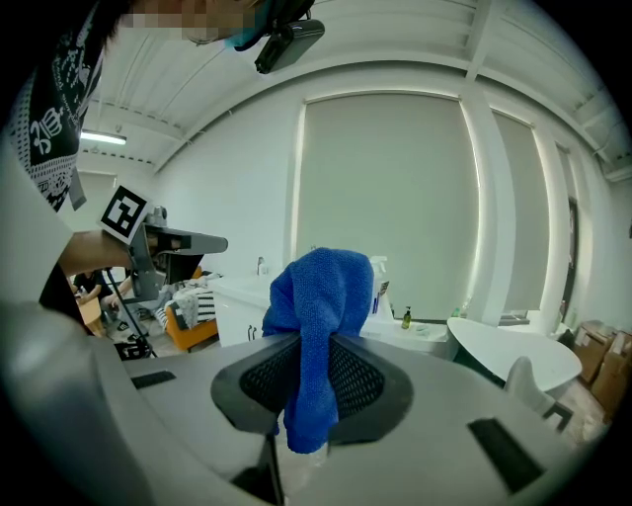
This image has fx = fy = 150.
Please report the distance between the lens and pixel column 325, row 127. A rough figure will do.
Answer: Somewhere near 1.06m.
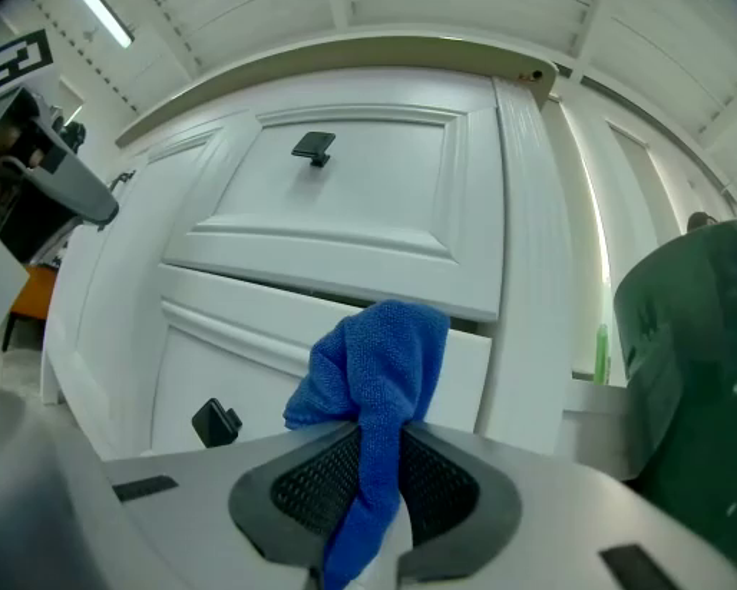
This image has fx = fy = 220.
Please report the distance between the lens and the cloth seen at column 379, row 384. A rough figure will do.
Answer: Somewhere near 0.10m.
